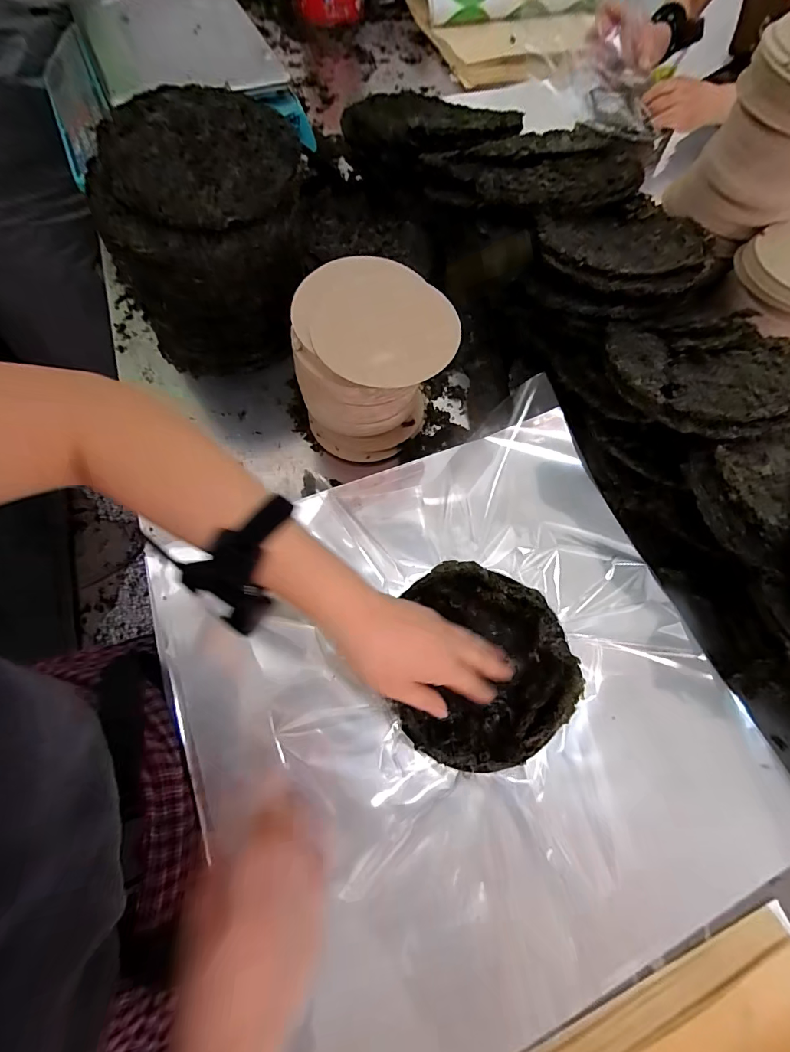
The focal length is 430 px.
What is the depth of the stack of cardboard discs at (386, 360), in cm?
47.6
